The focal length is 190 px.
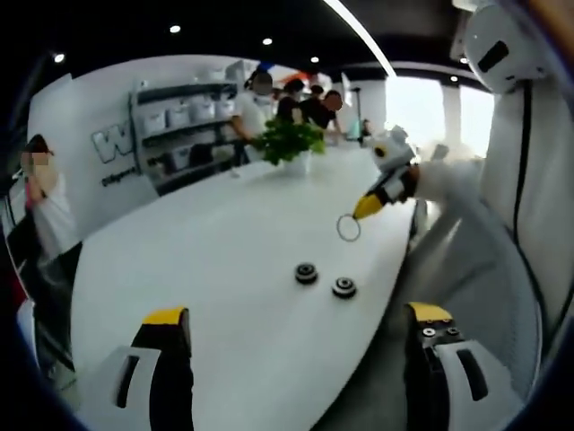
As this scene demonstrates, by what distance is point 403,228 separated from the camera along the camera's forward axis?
0.455 m

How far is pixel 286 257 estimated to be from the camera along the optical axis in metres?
0.407

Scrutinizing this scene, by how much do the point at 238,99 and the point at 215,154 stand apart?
1.051 metres

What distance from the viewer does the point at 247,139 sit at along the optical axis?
4.863 feet

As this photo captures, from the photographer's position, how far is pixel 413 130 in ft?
12.239

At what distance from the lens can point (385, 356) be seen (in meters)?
0.191

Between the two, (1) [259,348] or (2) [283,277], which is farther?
(2) [283,277]

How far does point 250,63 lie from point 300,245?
2894mm

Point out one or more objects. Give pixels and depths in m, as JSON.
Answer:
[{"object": "potted plant", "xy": [289, 139], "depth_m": 0.844}]

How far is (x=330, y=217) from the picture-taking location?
0.546 m

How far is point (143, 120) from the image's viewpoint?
1.319 metres

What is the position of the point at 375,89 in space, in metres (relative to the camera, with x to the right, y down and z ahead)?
(2.226, -3.494, 3.902)

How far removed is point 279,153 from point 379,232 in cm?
63.7

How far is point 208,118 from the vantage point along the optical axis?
1.922 meters

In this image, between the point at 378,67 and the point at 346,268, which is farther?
the point at 378,67

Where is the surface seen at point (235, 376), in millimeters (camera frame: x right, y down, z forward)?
(-76, 210, 181)

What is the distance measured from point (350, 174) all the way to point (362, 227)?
1.729 feet
